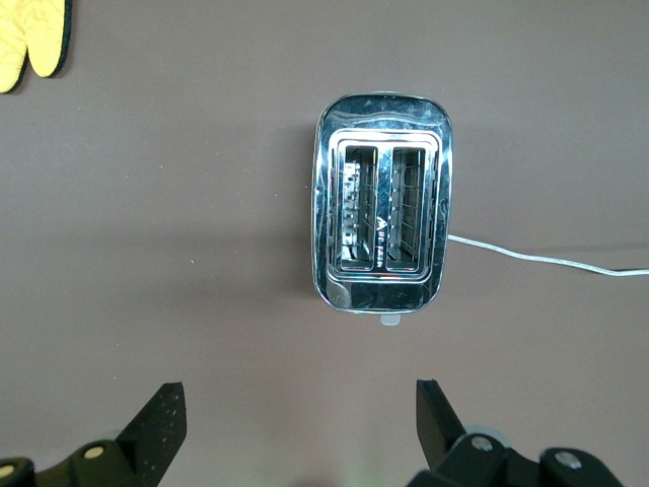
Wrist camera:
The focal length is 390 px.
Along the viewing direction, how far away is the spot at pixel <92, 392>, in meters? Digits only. 0.673
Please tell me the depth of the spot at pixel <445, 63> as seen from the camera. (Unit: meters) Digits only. 0.584
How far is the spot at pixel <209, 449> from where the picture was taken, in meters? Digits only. 0.692
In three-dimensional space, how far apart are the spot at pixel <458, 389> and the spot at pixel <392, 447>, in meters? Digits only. 0.158
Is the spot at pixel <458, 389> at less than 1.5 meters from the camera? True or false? true
